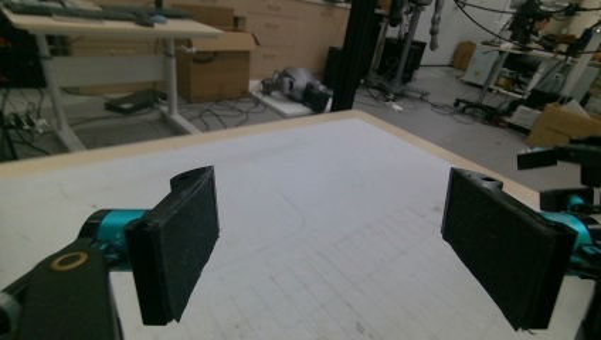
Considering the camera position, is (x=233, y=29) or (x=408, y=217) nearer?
(x=408, y=217)

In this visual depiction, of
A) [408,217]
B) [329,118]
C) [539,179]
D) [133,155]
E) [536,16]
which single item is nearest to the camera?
[408,217]

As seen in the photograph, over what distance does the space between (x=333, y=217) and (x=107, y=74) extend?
5.897ft

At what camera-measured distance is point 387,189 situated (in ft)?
1.44

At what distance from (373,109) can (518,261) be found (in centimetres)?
308.2

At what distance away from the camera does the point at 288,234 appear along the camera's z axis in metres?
0.33

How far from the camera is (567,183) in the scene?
2219 millimetres

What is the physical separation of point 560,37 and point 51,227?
423.7 centimetres

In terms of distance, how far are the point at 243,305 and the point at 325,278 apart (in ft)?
0.26

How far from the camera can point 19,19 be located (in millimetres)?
1072

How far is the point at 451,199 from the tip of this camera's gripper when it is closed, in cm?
4.1

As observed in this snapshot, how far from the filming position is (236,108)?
7.993 ft

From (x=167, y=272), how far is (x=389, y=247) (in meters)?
0.30

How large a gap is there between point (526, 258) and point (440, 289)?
0.26 m

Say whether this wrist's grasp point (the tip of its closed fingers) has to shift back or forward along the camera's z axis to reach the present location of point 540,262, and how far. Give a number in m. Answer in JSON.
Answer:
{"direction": "back", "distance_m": 0.052}

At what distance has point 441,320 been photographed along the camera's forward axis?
10.29 inches

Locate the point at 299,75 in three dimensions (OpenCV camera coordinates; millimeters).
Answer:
(-9, -813, 2650)

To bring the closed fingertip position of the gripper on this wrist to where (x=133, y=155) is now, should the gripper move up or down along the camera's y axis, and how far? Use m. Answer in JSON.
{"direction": "up", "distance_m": 0.028}

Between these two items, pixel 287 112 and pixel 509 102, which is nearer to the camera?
pixel 287 112

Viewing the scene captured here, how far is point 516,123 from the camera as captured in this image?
312.5 cm

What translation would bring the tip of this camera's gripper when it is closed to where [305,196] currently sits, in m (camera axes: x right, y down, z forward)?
(-0.004, 0.026, 0.278)

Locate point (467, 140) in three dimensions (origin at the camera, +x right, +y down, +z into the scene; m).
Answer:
(1.446, -0.254, 2.665)

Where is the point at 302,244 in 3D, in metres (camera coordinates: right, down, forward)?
(0.002, 0.076, 0.317)

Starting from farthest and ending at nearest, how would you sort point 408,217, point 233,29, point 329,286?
1. point 233,29
2. point 408,217
3. point 329,286

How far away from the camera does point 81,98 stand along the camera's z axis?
2169 millimetres

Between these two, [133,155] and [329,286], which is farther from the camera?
[133,155]

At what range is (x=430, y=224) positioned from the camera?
0.38 m
